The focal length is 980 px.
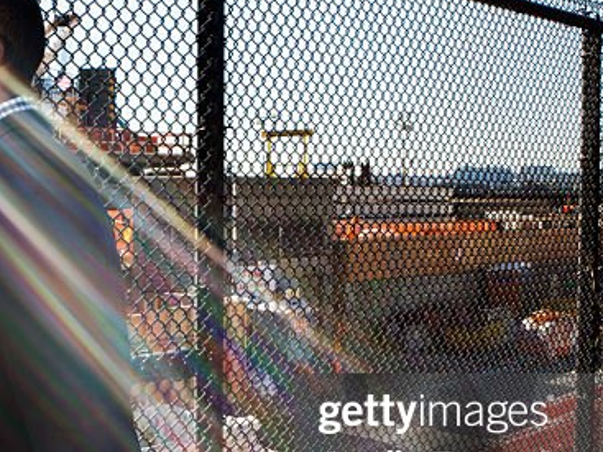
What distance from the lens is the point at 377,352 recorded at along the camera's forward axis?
3.81 m

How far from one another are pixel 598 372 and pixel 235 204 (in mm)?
2726

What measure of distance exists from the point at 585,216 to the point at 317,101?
79.0 inches

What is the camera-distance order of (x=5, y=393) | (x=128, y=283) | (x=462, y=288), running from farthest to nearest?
(x=462, y=288) → (x=128, y=283) → (x=5, y=393)

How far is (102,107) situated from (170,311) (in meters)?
0.63

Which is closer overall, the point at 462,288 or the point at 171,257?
the point at 171,257

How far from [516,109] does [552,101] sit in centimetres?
34

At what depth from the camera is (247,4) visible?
3088 millimetres

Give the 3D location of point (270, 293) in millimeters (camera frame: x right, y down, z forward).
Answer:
(-108, 219, 3198)

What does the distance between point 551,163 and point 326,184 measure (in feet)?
5.43

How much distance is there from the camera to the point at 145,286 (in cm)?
277

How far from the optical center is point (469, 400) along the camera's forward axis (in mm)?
4564

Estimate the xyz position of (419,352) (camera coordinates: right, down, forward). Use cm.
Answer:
(45, 51, 402)

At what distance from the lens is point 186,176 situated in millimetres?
2887

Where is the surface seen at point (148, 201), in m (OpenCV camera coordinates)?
(-0.44, -0.07, 2.77)

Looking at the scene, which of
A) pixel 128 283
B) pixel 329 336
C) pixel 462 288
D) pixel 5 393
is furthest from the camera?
pixel 462 288

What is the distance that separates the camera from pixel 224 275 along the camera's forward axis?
295 centimetres

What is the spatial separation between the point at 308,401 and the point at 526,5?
205cm

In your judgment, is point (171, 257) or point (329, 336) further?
point (329, 336)

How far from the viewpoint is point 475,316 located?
431 cm

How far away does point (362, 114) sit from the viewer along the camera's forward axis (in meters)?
3.65

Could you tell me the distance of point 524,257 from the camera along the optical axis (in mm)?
4562
